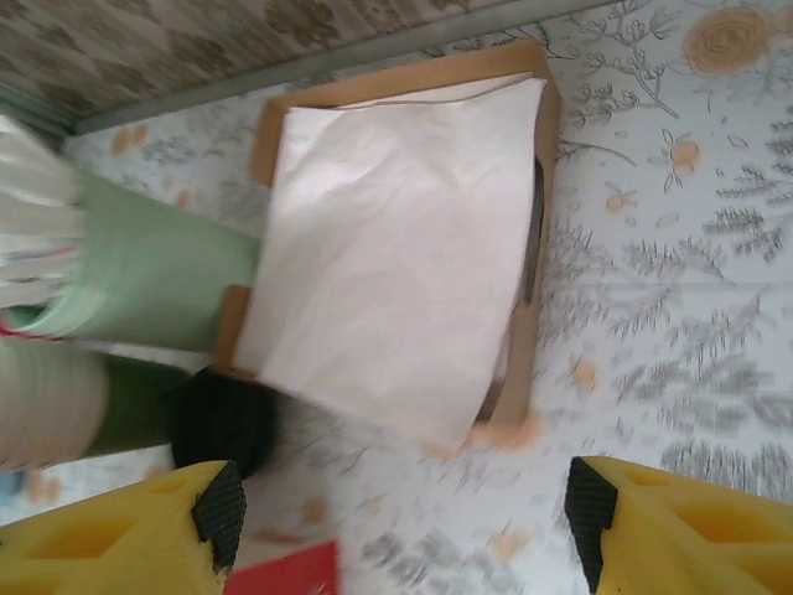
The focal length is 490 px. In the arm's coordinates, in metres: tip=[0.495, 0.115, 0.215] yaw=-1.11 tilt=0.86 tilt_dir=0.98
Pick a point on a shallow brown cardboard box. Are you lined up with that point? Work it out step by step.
Shallow brown cardboard box: pixel (504, 408)
Where the gripper would land, going straight down: (588, 450)
Gap right in the image ≈ -0.030 m
Gap up in the image ≈ 0.022 m
Image right, in the arm's axes = (cos(yaw), sin(yaw)) = (cos(-1.11), sin(-1.11)) = (0.445, -0.896)
Image up, in the arm's axes = (-sin(yaw), cos(yaw)) = (0.896, 0.445)
Move = gap right × image right + gap up × image up = -0.030 × (0.445, -0.896) + 0.022 × (0.896, 0.445) = (0.006, 0.037) m
New position = tip + move = (0.495, 0.115) + (0.006, 0.037) = (0.501, 0.152) m
Distance to move = √(0.006² + 0.037²) = 0.037 m
Lined up (within 0.02 m)? 0.037 ≥ 0.02, so no
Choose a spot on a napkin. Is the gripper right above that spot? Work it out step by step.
Napkin: pixel (398, 229)
Where the gripper would land, going straight down: (588, 450)
Gap right in the image ≈ -0.086 m
Gap up in the image ≈ 0.129 m
Image right, in the arm's axes = (cos(yaw), sin(yaw)) = (cos(-1.11), sin(-1.11)) = (0.445, -0.896)
Image up, in the arm's axes = (-sin(yaw), cos(yaw)) = (0.896, 0.445)
Move = gap right × image right + gap up × image up = -0.086 × (0.445, -0.896) + 0.129 × (0.896, 0.445) = (0.077, 0.134) m
New position = tip + move = (0.495, 0.115) + (0.077, 0.134) = (0.572, 0.249) m
Distance to move = √(0.077² + 0.134²) = 0.155 m
Lined up (within 0.02 m)? 0.155 ≥ 0.02, so no
